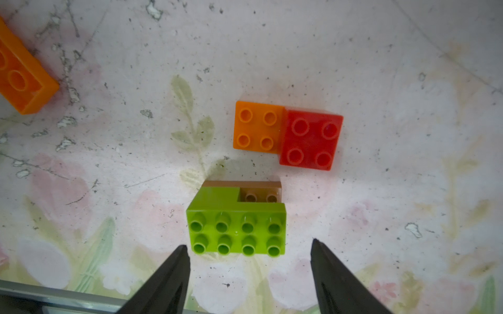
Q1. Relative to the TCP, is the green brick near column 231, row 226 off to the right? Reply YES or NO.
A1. NO.

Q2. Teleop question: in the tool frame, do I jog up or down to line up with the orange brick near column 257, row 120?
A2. up

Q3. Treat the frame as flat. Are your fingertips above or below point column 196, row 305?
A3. Above.

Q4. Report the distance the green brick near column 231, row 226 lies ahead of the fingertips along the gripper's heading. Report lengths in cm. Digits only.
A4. 1.8

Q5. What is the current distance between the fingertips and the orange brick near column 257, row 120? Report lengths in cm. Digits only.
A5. 7.6

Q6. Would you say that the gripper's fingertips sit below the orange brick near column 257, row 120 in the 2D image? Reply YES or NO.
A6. YES.

